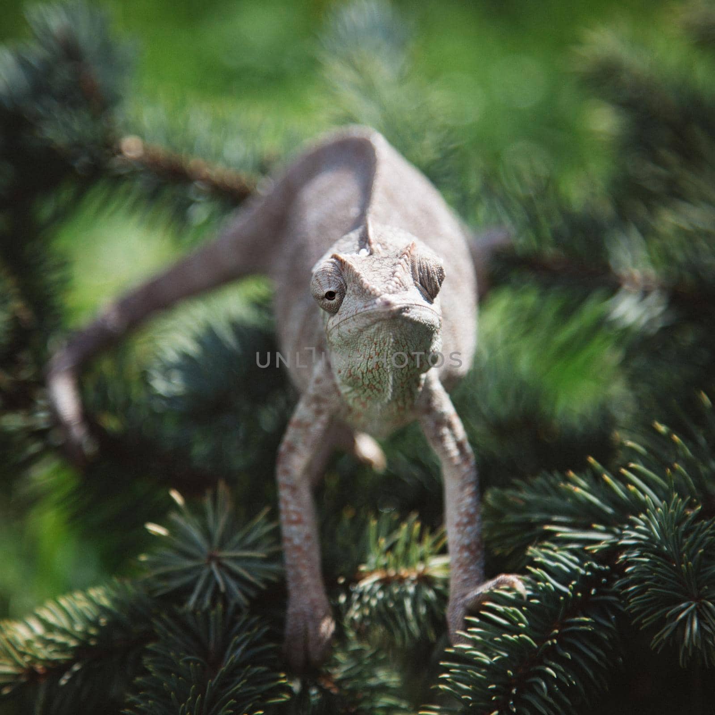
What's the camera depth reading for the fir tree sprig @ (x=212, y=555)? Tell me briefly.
Close to 271 millimetres.
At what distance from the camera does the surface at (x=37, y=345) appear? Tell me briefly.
Depth: 351 millimetres.
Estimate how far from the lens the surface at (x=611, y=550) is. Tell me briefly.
That's 260 millimetres.
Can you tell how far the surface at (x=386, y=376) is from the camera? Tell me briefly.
271 millimetres from the camera.
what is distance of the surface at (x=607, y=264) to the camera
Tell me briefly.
Maybe 341 millimetres.
